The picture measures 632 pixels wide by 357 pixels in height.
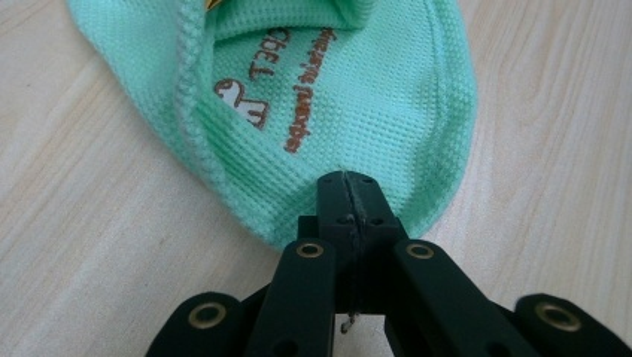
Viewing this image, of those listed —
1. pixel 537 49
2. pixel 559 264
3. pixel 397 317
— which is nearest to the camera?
pixel 397 317

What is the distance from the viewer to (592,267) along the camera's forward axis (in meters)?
0.12

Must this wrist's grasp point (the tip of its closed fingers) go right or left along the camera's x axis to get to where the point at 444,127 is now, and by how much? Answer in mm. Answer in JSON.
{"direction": "right", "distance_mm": 42}

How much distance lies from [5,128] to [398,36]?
147mm

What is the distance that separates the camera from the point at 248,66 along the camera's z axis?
0.10 meters

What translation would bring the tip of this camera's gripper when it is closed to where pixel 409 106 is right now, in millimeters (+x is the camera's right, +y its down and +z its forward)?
(24, -34, 4)

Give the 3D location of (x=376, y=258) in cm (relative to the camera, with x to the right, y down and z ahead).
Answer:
(1.4, 1.9, 7.6)

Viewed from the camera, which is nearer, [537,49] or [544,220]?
[544,220]

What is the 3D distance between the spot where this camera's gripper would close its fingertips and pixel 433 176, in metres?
0.03

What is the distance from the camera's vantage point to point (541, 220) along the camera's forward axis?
126 mm

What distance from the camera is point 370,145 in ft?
0.34

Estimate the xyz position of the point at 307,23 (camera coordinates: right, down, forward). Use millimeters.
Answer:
(-3, -55, 113)

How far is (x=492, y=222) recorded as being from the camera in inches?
4.86

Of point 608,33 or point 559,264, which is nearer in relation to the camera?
point 559,264

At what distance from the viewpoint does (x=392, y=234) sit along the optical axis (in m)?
0.07

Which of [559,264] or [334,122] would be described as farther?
[559,264]

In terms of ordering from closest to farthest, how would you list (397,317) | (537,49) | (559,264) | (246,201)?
(397,317)
(246,201)
(559,264)
(537,49)

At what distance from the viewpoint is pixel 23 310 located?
0.311 ft

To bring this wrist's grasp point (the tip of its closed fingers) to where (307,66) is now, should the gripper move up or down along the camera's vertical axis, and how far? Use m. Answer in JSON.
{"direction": "up", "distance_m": 0.045}

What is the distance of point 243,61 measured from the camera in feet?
0.34

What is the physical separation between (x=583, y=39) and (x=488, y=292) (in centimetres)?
13.5

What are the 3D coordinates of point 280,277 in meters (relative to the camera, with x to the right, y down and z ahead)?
(-0.007, 0.019, 0.062)

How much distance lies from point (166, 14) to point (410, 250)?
11.1cm

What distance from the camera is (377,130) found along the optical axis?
10.7 centimetres

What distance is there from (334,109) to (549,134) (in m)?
0.10

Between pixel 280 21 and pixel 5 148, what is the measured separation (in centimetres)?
10.1

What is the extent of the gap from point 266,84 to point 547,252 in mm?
122
